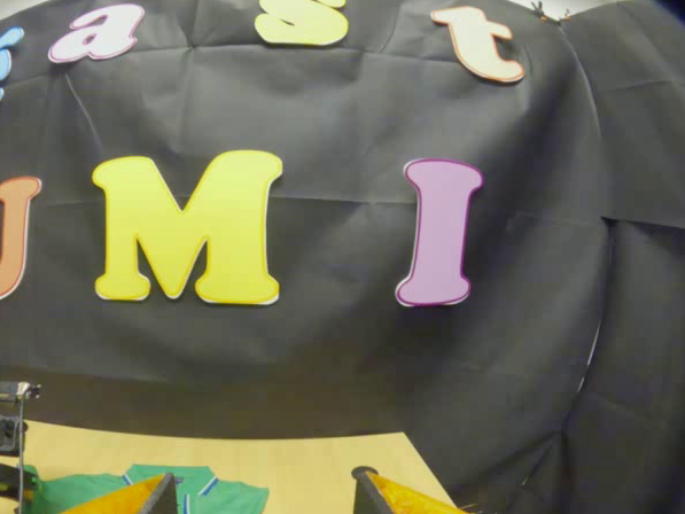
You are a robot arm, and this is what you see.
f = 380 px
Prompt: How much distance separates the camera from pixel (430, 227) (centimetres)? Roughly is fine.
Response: Approximately 65 centimetres

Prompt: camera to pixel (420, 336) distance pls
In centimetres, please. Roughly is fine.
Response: Approximately 69 centimetres

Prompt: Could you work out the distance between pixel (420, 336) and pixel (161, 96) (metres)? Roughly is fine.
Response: Approximately 0.74 metres

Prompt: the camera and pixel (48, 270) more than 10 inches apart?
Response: Yes

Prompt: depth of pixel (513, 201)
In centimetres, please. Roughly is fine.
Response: Approximately 70 centimetres

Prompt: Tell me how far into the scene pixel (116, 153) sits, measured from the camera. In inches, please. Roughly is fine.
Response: Approximately 23 inches

